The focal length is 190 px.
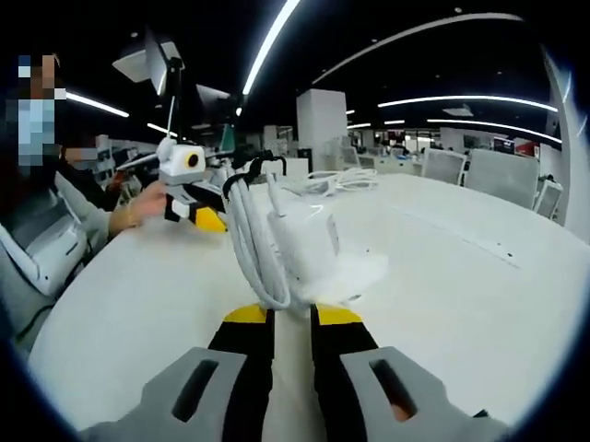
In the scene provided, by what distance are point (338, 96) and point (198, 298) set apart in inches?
201.69

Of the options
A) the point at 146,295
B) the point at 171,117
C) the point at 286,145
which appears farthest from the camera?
the point at 286,145

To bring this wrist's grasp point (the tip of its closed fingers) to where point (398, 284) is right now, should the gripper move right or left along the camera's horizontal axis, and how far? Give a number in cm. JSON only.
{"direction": "right", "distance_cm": 8.3}

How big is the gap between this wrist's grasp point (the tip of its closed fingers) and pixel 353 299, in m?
0.038

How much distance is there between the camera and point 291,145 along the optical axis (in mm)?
5277

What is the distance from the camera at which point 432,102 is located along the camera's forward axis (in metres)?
3.223

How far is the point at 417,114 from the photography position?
12.420ft

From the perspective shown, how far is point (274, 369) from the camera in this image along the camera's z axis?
0.090 metres

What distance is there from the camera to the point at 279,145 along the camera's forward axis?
17.349ft

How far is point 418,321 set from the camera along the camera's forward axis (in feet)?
0.359

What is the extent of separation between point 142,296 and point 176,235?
0.160 meters

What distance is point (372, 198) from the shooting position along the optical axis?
0.443m

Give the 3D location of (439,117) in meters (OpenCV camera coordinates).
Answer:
(3.616, -2.604, 3.314)

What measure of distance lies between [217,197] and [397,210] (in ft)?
1.109

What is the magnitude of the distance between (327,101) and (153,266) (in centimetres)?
492.0

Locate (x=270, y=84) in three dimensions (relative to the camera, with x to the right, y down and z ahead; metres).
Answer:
(-0.564, -3.301, 3.801)

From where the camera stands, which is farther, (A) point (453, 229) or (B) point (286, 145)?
(B) point (286, 145)

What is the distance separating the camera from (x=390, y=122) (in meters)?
4.405

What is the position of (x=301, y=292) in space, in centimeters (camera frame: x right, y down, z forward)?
(0.5, 4.5, 11.8)

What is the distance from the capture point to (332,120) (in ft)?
13.567

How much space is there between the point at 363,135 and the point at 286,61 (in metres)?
3.071

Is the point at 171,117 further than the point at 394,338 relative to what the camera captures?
Yes

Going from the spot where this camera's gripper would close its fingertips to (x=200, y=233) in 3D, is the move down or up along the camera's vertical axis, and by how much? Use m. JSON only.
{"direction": "up", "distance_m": 0.037}

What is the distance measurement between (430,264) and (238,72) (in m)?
4.452

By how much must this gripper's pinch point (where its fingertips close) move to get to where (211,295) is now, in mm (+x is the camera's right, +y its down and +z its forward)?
(-84, 10, 25)

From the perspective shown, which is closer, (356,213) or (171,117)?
(356,213)

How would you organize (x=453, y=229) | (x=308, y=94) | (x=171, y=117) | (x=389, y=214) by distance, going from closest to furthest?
1. (x=453, y=229)
2. (x=389, y=214)
3. (x=171, y=117)
4. (x=308, y=94)
